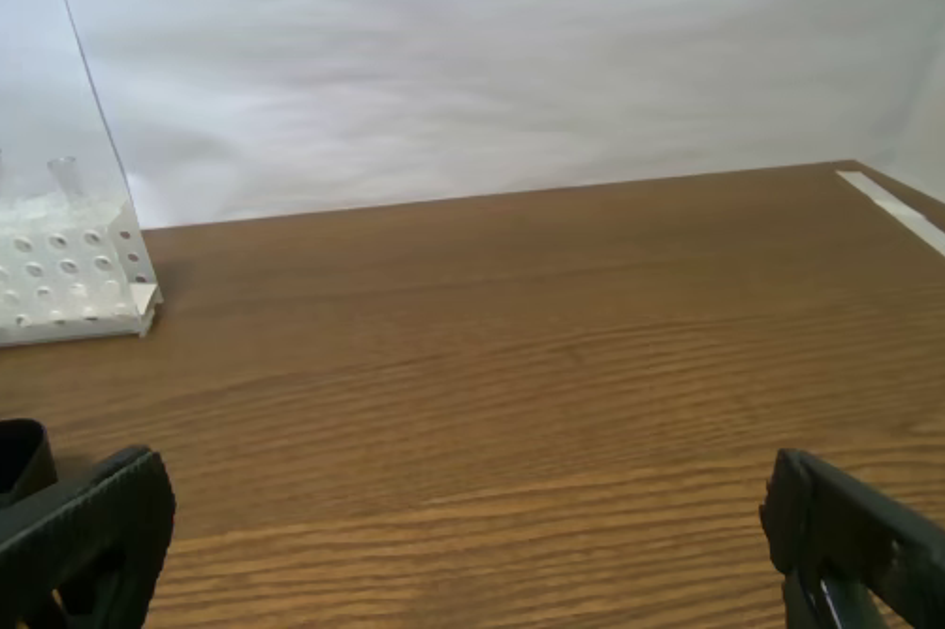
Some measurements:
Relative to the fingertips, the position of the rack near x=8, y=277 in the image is higher.
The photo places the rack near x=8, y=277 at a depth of 41 cm.
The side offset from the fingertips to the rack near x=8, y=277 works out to 33 cm to the left.
